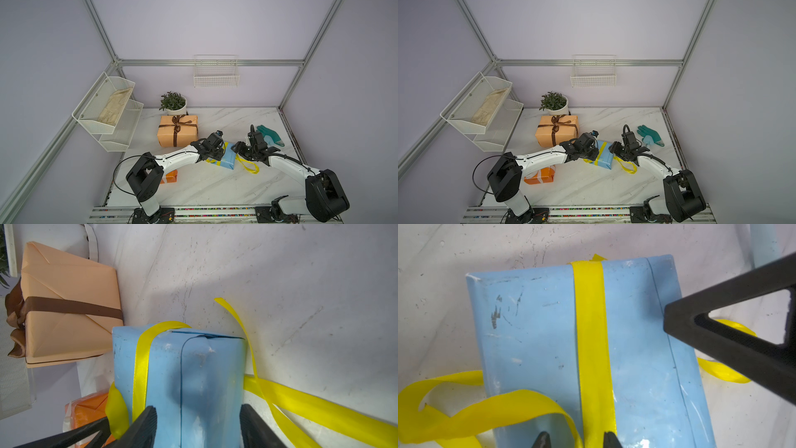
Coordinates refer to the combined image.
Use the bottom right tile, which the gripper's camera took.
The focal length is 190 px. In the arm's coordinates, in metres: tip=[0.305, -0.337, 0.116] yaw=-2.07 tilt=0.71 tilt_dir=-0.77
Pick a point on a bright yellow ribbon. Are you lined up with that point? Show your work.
Bright yellow ribbon: pixel (591, 342)
Going straight down, the gripper lands at: (575, 437)
Gap right in the picture ≈ 0.009 m
Gap up in the picture ≈ 0.048 m
Picture right, in the arm's axes = (cos(yaw), sin(yaw)) = (cos(-2.07), sin(-2.07)) = (-0.479, -0.878)
Picture up, in the arm's axes = (-sin(yaw), cos(yaw)) = (0.878, -0.479)
Move = gap right · picture right + gap up · picture up = 0.009 · (-0.479, -0.878) + 0.048 · (0.878, -0.479) = (0.038, -0.031) m
New position = tip + move = (0.305, -0.337) + (0.038, -0.031) = (0.343, -0.368) m
Distance to move = √(0.038² + (-0.031)²) = 0.049 m
Lined up (within 0.02 m)? 0.049 ≥ 0.02, so no
